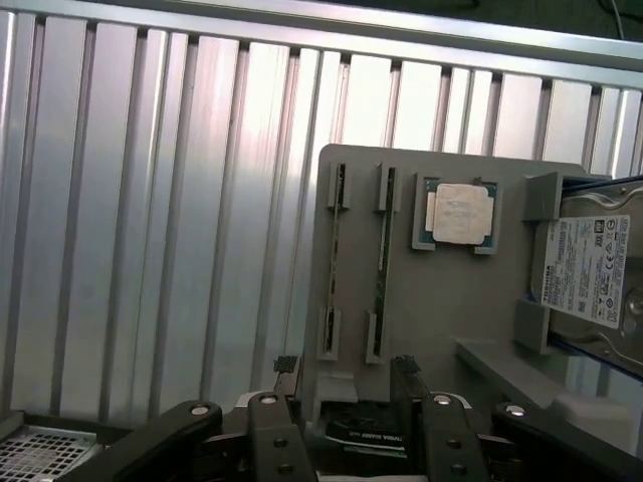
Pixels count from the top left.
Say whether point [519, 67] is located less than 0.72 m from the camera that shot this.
Yes.
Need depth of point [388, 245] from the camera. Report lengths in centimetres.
28.9 cm.
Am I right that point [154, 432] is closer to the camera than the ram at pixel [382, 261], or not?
Yes.
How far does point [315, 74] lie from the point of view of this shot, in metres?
0.309 m.
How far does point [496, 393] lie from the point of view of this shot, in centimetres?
30.6 cm.
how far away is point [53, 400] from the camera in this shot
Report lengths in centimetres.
31.5 cm.
